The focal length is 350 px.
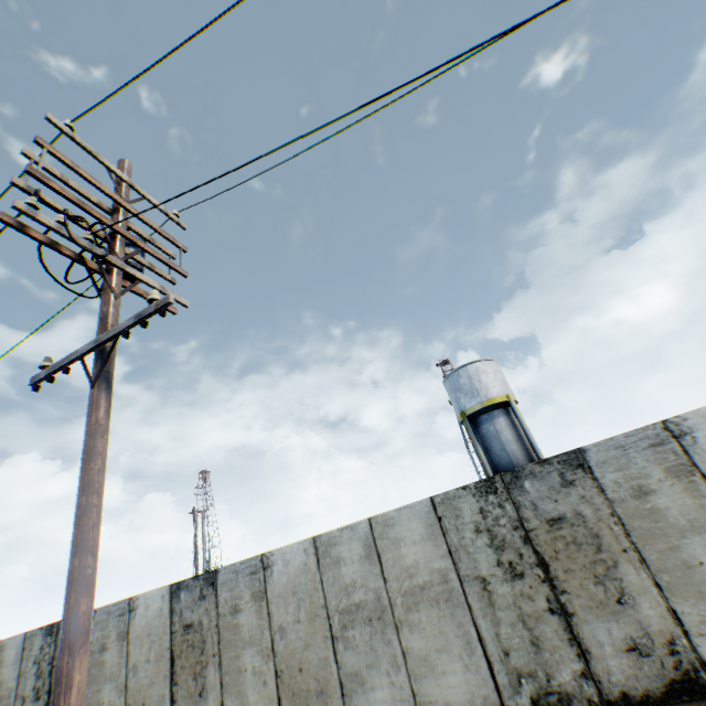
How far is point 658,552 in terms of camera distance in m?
4.74

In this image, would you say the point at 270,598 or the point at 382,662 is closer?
the point at 382,662

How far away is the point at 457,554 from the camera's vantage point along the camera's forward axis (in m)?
5.69

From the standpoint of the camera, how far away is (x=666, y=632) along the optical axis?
4.44 metres

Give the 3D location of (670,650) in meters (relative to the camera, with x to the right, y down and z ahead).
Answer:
(3.93, 3.68, 4.38)

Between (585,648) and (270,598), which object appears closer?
(585,648)

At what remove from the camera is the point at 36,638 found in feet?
28.7

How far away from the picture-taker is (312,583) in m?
6.46

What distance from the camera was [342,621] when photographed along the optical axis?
6.02 metres

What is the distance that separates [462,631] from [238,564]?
4.42 m

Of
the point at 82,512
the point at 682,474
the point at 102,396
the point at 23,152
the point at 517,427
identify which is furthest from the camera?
the point at 517,427

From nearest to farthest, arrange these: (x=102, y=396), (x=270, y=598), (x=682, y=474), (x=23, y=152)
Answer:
(x=102, y=396)
(x=23, y=152)
(x=682, y=474)
(x=270, y=598)

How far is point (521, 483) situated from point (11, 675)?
1282cm

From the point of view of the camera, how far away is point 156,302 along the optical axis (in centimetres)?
393

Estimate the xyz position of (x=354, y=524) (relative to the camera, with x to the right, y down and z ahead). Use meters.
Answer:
(0.03, 3.18, 6.54)

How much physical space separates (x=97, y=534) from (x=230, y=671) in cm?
530

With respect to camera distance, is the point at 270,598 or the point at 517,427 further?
the point at 517,427

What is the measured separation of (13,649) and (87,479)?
10273 mm

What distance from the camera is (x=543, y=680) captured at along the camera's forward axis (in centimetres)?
475

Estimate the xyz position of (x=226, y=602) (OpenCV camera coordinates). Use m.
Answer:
(-2.51, 4.97, 7.02)

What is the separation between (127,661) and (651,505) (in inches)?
404

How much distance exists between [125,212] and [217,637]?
7853mm

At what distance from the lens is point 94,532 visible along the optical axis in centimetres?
324
